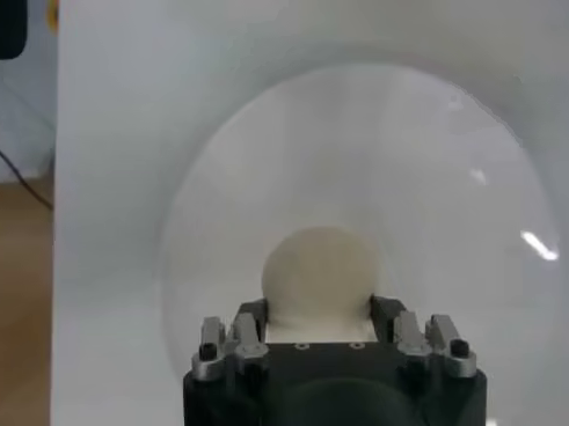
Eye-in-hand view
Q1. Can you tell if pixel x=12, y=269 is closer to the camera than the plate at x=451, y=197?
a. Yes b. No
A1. b

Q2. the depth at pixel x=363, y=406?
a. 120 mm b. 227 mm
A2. a

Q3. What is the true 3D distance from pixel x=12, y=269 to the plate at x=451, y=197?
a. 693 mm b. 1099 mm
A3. b

